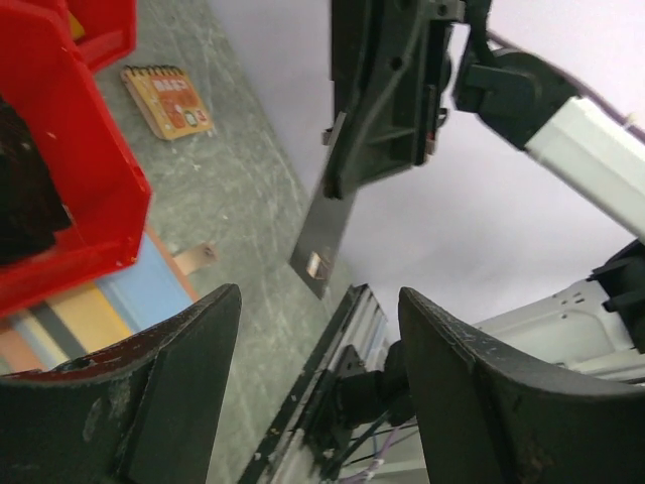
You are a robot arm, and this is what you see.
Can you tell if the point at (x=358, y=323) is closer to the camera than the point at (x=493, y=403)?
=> Nope.
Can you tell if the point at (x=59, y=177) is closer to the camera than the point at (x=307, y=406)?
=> Yep.
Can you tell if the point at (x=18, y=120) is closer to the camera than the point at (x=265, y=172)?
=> Yep.
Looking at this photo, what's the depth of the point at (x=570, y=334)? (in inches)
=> About 14.9 inches from the camera.
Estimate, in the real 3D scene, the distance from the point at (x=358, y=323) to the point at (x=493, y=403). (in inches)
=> Roughly 24.9 inches in a straight line.
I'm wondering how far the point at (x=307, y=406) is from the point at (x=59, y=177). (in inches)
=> 14.0 inches or so.
